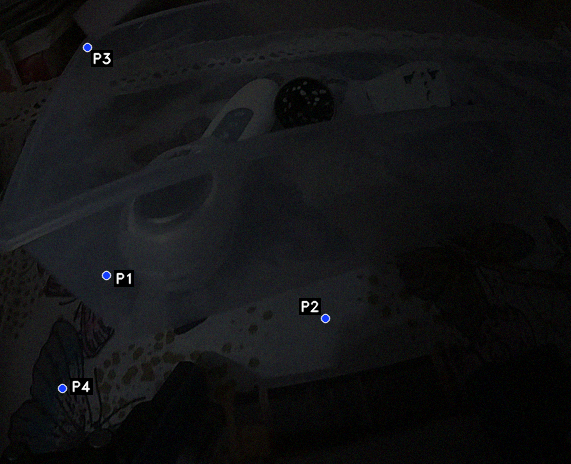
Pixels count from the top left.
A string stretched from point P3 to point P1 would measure 14 centimetres.
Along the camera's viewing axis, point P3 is 15 centimetres out.
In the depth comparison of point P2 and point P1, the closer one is point P1.
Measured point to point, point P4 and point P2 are 11 centimetres apart.
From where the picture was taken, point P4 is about 11 centimetres away.
